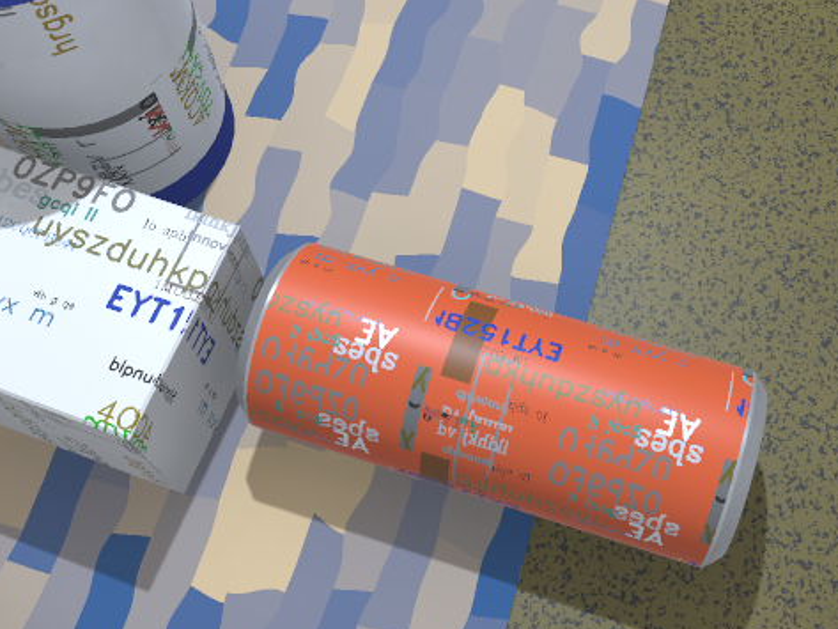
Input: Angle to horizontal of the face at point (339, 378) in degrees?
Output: 32
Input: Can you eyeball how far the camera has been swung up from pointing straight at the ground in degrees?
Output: 23
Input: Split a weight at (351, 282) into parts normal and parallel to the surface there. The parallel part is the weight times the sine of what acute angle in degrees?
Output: 25
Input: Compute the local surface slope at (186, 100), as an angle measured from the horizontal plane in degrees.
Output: 90
